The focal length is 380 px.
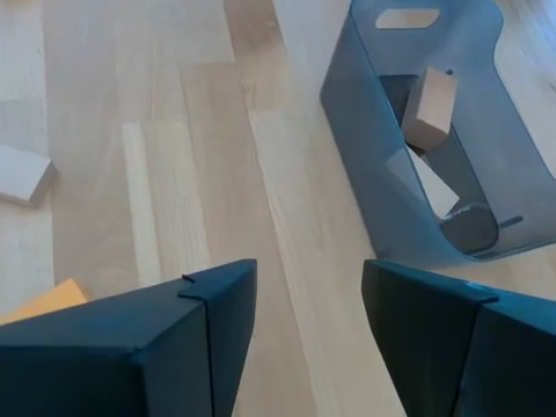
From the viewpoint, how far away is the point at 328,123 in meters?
0.32

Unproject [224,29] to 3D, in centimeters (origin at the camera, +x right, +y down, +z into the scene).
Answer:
(-4.8, -15.9, 33.3)

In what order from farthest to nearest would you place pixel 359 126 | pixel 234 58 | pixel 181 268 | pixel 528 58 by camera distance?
pixel 528 58, pixel 234 58, pixel 359 126, pixel 181 268

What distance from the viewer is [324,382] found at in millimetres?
242

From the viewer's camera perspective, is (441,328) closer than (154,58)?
Yes

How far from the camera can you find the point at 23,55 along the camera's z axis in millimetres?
279

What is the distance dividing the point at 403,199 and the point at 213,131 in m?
0.15

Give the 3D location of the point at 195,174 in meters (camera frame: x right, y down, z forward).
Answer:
(-0.061, -0.025, 0.275)

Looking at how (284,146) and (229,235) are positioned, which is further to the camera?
(284,146)

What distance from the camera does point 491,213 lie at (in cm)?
32.3

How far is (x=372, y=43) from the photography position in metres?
0.31

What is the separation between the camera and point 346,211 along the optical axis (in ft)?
0.96

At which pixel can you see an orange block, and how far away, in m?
(41, 304), 0.197 m

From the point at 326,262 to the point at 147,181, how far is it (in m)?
0.14

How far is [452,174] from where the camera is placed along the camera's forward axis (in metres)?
0.33

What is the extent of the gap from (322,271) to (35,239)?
0.623 feet

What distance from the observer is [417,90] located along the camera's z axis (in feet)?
1.07

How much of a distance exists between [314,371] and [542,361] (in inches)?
8.43
